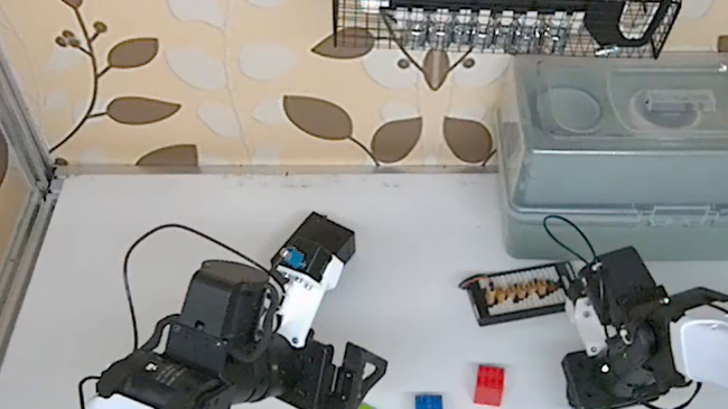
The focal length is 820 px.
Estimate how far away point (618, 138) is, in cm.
97.5
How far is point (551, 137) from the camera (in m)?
0.971
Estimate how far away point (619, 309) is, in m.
0.783
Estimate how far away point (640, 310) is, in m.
0.731
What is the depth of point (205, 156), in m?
1.251
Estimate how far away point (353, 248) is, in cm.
112.1
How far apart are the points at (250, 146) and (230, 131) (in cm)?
4.0
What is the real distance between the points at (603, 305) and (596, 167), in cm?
24.6
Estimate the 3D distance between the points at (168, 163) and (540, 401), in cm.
66.7
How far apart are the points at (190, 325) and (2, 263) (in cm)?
67.7
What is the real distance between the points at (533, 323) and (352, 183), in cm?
34.6
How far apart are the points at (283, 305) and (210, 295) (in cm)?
10.7
